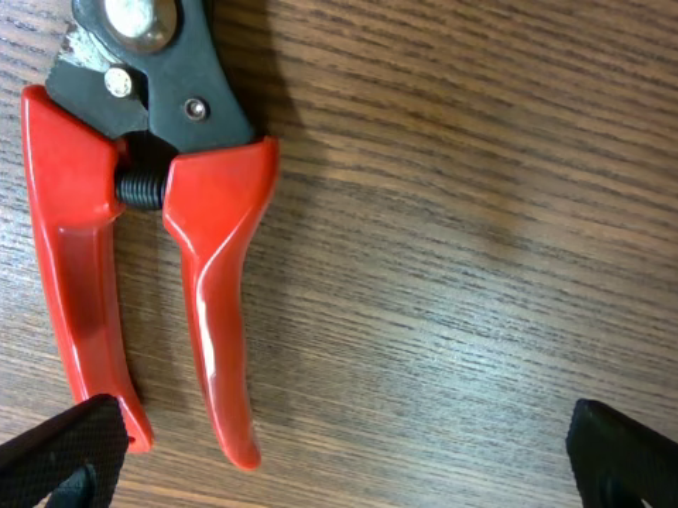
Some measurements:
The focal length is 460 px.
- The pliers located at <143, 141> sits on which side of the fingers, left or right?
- Hmm, left.
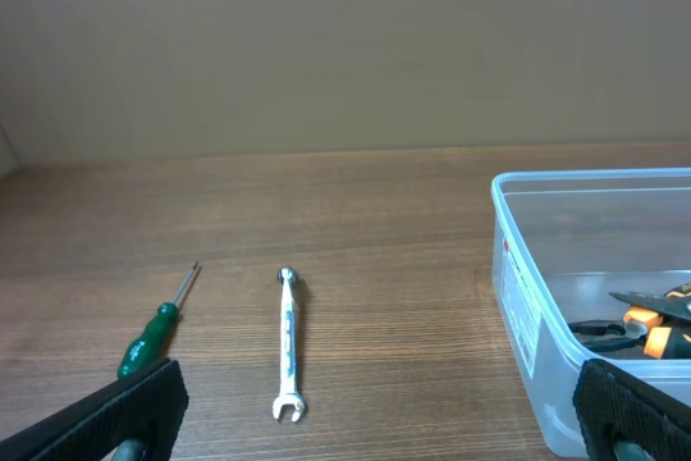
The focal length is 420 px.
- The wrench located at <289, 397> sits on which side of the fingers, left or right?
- Hmm, left.
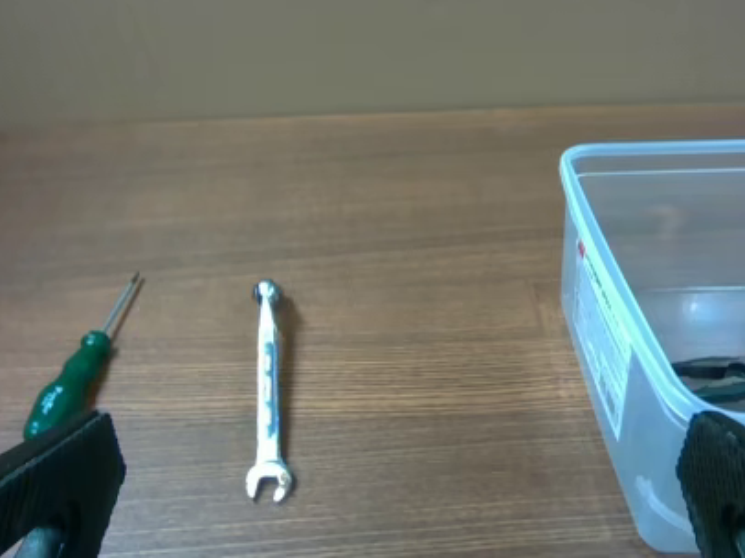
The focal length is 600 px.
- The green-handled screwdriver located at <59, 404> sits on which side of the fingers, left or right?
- Hmm, left.
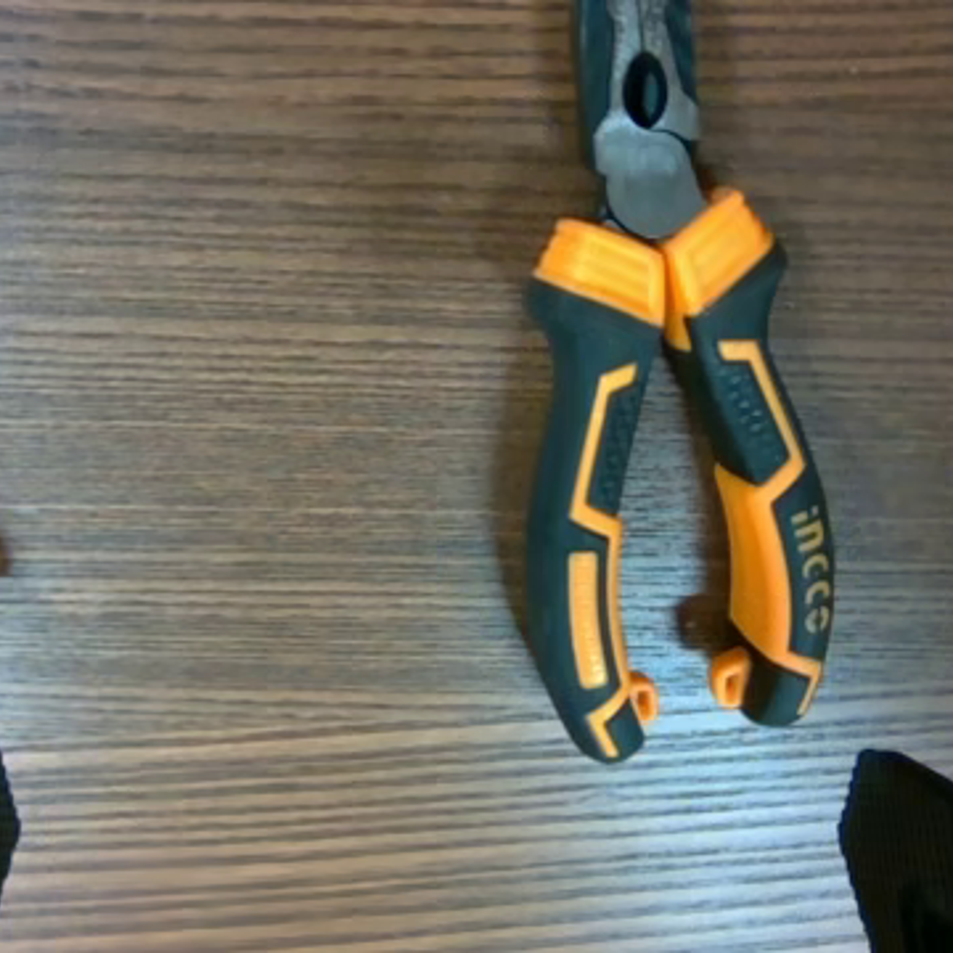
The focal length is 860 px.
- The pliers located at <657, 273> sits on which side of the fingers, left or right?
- Hmm, right.
